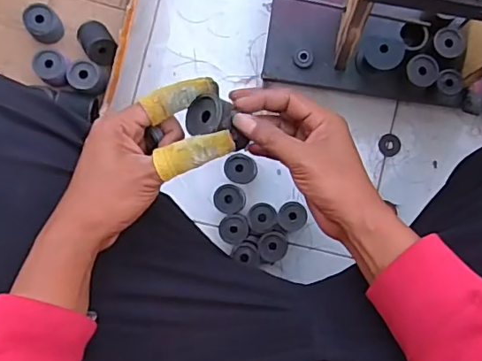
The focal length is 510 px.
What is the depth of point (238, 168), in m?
0.746
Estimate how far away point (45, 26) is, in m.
0.727
